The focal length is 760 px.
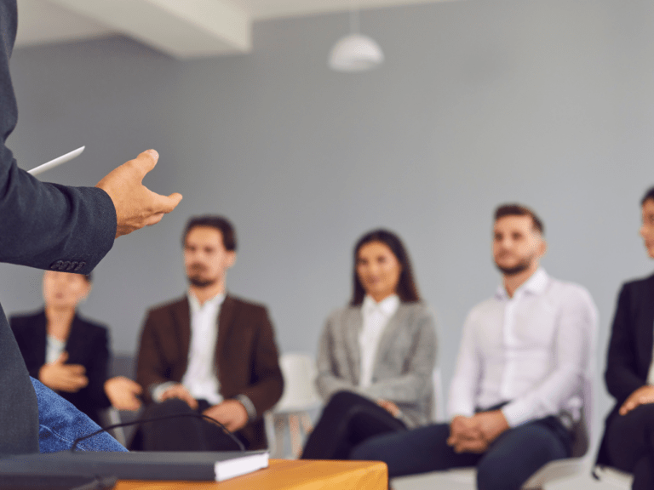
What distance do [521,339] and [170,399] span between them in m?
1.45

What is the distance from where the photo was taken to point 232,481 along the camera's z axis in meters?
0.71

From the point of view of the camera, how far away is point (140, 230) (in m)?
5.41

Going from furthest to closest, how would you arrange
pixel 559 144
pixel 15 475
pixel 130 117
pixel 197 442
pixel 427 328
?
pixel 130 117
pixel 559 144
pixel 427 328
pixel 197 442
pixel 15 475

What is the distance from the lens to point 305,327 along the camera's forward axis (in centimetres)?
504

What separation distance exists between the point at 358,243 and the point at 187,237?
818mm

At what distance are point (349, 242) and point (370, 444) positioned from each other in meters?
2.30

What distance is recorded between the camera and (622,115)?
4445 millimetres

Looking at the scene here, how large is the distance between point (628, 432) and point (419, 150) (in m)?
2.77

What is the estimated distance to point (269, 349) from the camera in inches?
138

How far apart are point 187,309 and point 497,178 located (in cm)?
212

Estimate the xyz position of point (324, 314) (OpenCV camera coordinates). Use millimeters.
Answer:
(-19, 457, 5022)

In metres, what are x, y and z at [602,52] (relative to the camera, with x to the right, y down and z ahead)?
(1.64, -1.15, 4.51)

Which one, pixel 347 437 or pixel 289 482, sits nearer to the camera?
pixel 289 482

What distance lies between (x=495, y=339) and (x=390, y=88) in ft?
7.42

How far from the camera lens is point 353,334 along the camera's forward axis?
355 centimetres

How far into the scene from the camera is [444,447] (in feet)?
9.22

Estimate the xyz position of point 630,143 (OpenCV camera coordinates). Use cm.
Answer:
(178, -60, 442)

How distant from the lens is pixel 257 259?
5207mm

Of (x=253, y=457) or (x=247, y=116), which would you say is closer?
(x=253, y=457)

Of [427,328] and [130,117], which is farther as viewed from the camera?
[130,117]

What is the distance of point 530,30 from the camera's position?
183 inches

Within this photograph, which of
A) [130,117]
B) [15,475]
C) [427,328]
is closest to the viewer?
[15,475]
